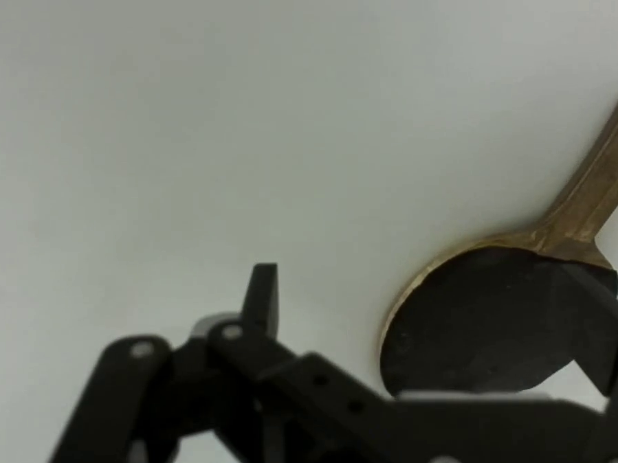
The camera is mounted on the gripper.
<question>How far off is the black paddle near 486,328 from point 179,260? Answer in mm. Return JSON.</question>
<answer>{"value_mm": 198}</answer>
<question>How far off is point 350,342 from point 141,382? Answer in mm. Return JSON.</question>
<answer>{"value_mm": 244}</answer>
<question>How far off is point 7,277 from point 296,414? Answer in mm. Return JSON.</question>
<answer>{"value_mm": 232}</answer>
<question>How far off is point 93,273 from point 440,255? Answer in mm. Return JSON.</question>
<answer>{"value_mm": 193}</answer>
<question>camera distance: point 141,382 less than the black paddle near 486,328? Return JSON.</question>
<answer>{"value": true}</answer>
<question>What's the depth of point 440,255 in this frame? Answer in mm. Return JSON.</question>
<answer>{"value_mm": 296}</answer>
